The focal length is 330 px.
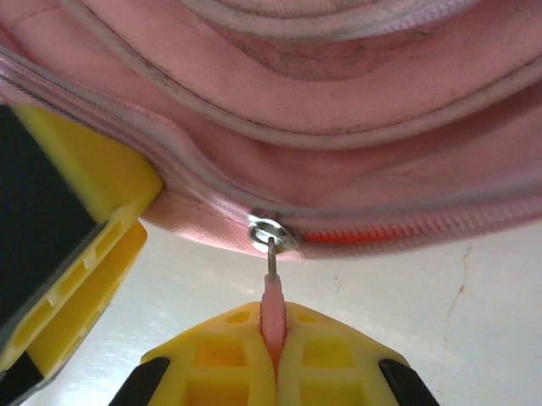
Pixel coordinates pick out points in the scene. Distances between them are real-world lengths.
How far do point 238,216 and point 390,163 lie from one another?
57 mm

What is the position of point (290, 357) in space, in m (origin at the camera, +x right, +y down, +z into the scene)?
(0.004, 0.031, 0.065)

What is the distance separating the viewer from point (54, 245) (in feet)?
0.208

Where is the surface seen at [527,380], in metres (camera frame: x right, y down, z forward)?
(0.102, 0.071, 0.130)

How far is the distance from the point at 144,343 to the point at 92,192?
0.514ft

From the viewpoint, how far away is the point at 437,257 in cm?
13.7

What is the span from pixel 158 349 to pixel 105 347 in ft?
0.577

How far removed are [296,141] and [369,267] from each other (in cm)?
6.7

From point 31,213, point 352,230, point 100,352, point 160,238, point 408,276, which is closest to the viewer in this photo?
point 31,213

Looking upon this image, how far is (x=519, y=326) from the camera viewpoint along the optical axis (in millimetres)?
129

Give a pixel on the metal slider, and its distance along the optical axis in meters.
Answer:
(271, 233), 0.109 meters

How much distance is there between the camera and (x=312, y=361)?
71mm

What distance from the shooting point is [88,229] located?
0.223 ft

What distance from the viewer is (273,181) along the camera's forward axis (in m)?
0.124

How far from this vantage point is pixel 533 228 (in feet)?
0.405

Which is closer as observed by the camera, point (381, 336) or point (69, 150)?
point (69, 150)

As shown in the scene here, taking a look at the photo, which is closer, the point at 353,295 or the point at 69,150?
the point at 69,150

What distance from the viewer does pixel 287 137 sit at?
12.0cm
